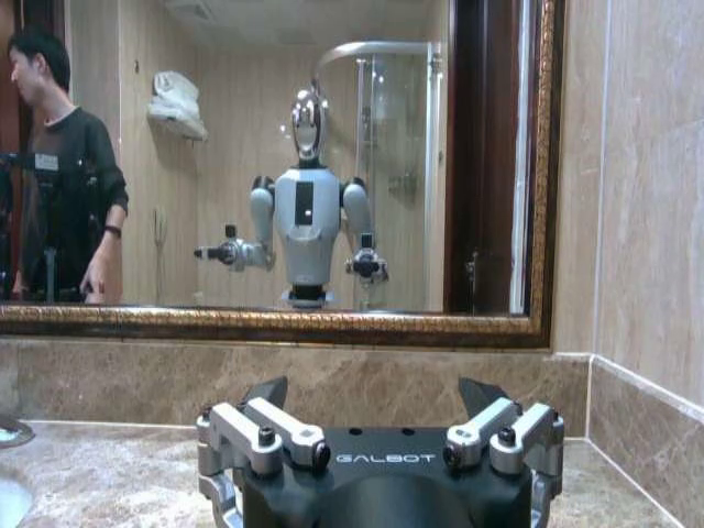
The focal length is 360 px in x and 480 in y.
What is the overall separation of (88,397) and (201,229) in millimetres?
2200

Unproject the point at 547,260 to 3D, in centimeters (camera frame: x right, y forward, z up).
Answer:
(33.7, 61.6, 1.6)

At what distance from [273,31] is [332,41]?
0.459 meters

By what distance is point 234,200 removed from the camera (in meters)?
2.773

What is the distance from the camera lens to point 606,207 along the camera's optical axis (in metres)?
0.612

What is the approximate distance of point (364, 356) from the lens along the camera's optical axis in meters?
0.675

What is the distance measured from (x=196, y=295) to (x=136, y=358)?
2.160 meters

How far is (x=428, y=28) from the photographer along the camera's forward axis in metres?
2.580

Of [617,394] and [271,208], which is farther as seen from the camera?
[271,208]

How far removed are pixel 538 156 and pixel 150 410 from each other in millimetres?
802

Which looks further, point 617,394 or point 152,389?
point 152,389

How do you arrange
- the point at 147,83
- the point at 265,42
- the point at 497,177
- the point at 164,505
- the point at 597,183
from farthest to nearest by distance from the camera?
the point at 265,42
the point at 147,83
the point at 497,177
the point at 597,183
the point at 164,505

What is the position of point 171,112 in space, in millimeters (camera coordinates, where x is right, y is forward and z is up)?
(-1198, 2326, 786)

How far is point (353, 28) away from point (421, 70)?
0.781m

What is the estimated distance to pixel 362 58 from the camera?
7.605 feet

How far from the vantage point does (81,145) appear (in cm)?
152.8

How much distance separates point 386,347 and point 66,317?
63.1 centimetres

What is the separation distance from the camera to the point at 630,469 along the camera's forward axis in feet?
1.749

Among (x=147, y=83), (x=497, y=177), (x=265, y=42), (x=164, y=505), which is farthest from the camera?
(x=265, y=42)

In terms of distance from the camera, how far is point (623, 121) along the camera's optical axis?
0.586 metres

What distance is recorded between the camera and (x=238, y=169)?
279.1 cm

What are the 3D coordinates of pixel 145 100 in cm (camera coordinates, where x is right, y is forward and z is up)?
(-132.0, 224.7, 81.8)

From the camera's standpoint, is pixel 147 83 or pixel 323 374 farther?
pixel 147 83
